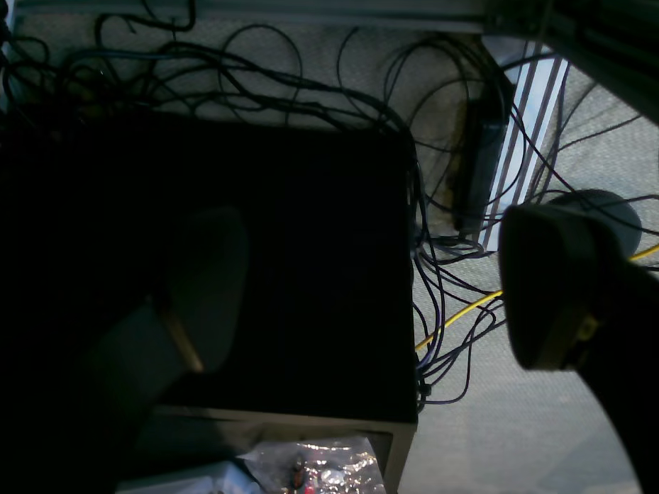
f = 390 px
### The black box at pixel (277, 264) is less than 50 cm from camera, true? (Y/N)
Y

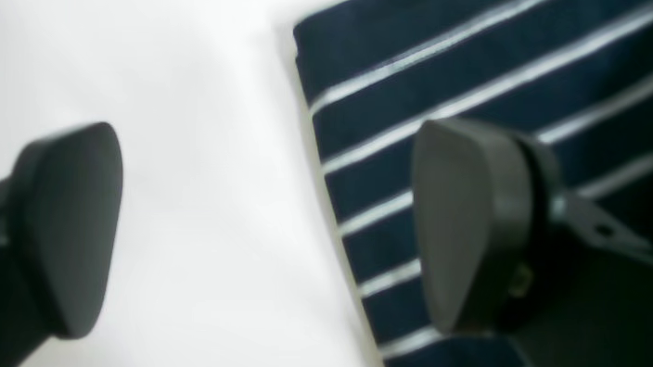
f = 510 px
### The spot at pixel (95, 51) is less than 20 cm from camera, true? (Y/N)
N

